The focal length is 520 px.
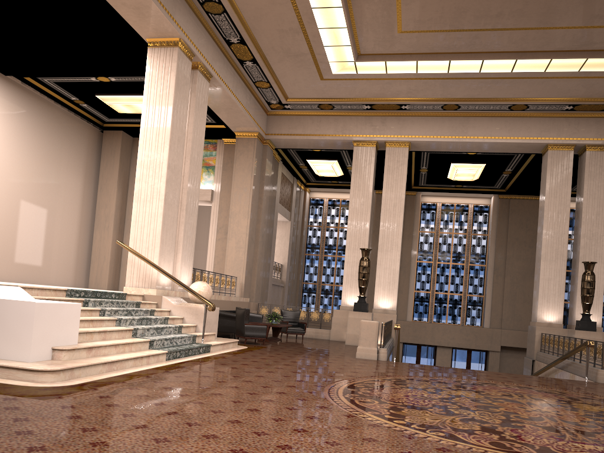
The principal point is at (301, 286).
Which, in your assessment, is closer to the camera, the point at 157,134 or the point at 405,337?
the point at 157,134

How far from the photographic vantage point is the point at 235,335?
1454 cm

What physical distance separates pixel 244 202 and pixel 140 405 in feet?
40.6

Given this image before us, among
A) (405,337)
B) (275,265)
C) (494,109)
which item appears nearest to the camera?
(494,109)

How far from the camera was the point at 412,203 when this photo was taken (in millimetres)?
22756

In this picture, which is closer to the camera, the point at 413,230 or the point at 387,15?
the point at 387,15

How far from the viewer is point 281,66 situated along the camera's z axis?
13.9 metres

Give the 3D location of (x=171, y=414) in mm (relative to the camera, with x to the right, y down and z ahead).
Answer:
(-1107, 1096, 4422)

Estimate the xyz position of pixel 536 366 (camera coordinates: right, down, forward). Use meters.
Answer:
(6.61, 2.27, 14.65)

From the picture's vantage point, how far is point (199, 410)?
4694mm

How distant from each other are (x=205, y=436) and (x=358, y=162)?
546 inches

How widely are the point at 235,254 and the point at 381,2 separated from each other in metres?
8.35

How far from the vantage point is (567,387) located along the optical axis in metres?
8.76

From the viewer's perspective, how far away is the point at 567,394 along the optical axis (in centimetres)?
799

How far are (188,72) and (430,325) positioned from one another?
48.1 feet

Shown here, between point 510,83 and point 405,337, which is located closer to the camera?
point 510,83

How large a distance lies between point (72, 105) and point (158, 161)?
7032 millimetres

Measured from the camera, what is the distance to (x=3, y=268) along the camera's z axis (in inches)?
552

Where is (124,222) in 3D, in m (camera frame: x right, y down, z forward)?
(-6.16, -2.22, 18.00)

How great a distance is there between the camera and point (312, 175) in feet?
72.1

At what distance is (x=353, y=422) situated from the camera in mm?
4709

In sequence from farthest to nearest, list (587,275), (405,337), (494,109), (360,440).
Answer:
(405,337) > (494,109) > (587,275) > (360,440)

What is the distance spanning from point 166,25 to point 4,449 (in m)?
9.53
